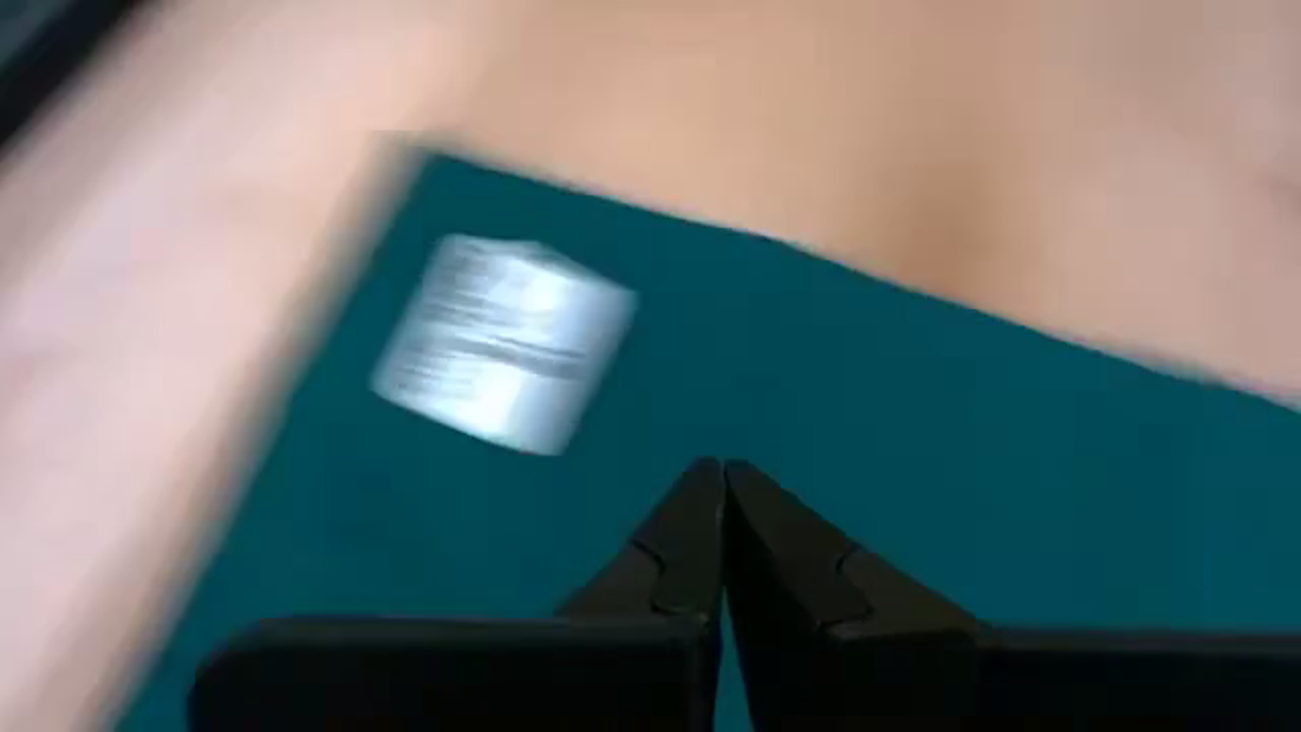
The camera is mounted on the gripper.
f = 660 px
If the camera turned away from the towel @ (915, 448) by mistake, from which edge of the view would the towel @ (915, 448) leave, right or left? Right.
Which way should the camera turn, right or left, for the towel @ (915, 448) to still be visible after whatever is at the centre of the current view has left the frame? Right.
